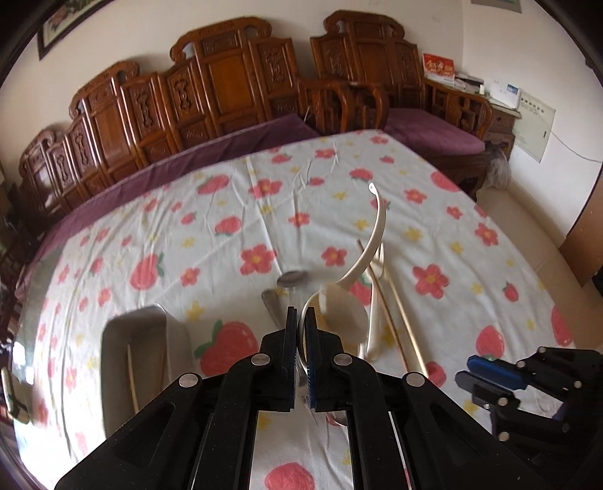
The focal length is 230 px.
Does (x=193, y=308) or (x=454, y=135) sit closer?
(x=193, y=308)

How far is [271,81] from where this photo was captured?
90.9 centimetres

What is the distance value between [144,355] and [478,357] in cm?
37.8

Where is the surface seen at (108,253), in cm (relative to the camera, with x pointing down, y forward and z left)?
(-0.6, 39.2, 43.8)

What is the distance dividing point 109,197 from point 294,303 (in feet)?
3.80

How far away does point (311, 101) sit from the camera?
0.86 metres

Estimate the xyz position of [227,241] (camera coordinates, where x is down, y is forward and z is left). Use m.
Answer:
(-0.024, 0.361, 0.119)

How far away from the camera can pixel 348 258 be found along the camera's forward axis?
0.32m

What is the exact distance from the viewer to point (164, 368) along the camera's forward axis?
23.4 cm

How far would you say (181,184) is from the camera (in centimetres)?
51.4

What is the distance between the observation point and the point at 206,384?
7.0cm

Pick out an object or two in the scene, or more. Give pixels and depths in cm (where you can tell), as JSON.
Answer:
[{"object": "cream spoon", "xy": [376, 233]}, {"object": "pale floor", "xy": [536, 225]}, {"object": "chopstick", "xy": [131, 371], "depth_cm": 22.6}]

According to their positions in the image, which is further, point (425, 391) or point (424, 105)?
point (424, 105)

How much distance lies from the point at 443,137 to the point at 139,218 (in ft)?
3.65

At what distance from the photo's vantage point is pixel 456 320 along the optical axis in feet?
0.77

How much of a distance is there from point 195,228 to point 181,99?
3.106 ft

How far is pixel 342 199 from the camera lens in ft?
1.30

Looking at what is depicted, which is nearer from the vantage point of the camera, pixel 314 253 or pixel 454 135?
pixel 314 253
